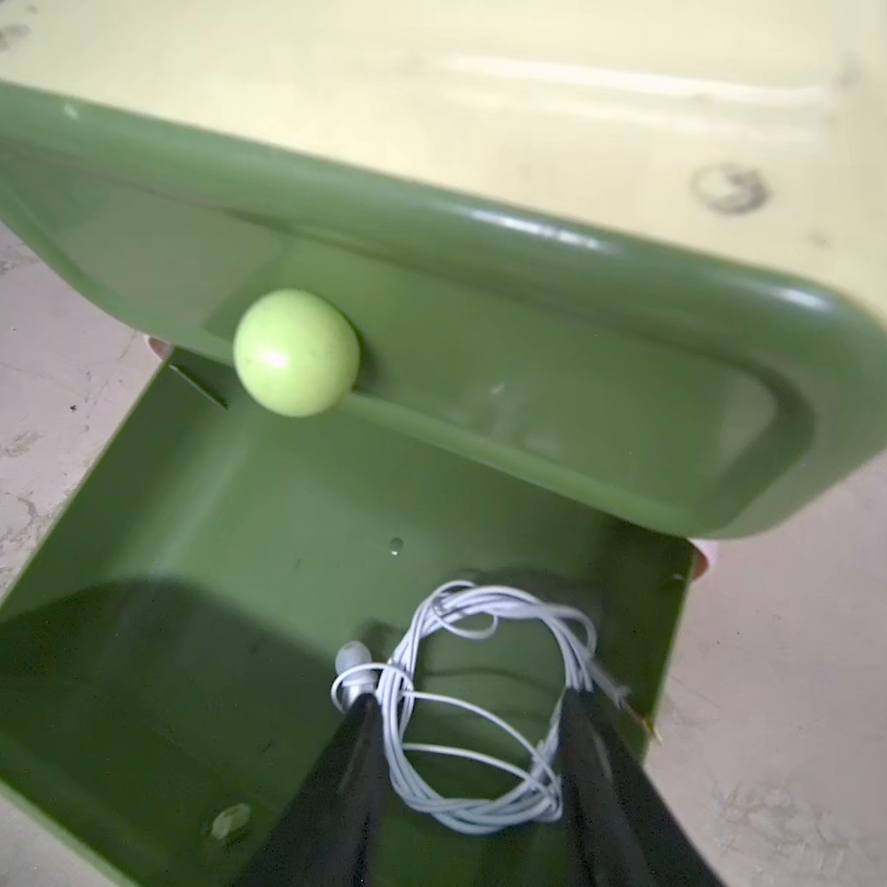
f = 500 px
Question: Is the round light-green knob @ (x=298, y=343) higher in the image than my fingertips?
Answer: yes

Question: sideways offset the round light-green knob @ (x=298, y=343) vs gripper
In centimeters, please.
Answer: 4 centimeters left

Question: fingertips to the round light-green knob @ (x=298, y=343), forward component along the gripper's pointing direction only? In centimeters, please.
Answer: 3 centimeters

